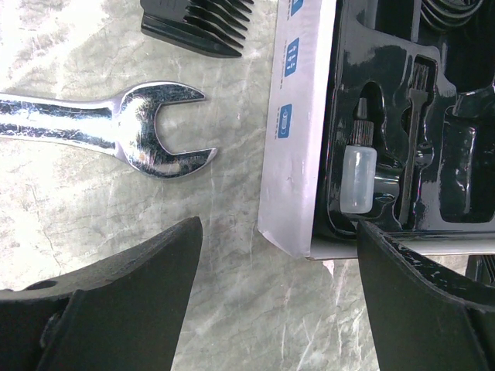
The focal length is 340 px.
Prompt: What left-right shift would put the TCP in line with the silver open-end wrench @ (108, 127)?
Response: left 7.8 cm

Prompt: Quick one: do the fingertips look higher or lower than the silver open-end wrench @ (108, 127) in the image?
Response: lower

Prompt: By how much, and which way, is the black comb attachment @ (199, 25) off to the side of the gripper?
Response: left 3.9 cm

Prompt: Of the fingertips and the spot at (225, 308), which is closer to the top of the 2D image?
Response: the fingertips

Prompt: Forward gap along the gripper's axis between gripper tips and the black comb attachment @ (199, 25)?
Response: 8.0 cm

